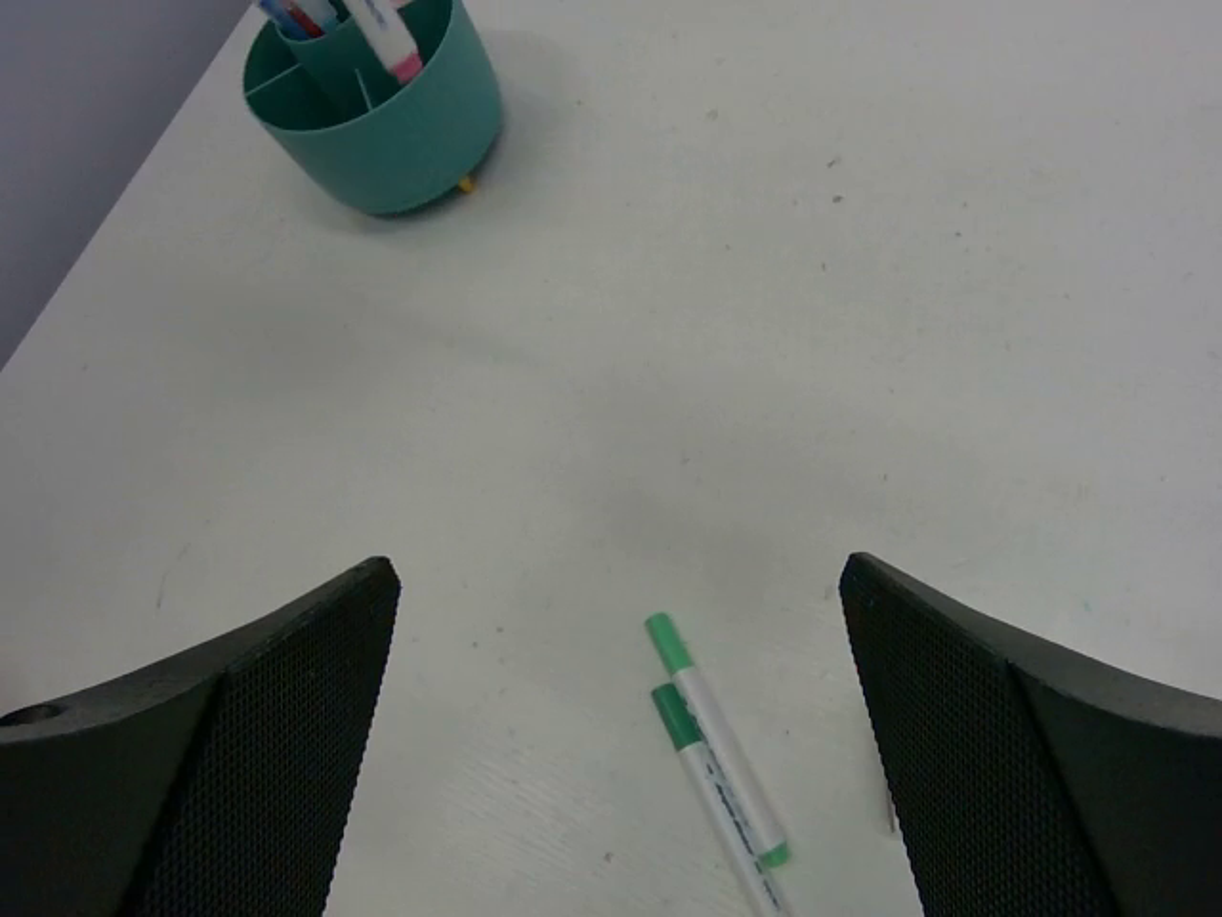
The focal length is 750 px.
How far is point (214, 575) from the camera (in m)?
0.46
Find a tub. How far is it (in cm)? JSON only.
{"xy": [390, 125], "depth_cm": 44.2}
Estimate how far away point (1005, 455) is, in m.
0.36
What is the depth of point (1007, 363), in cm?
38.0
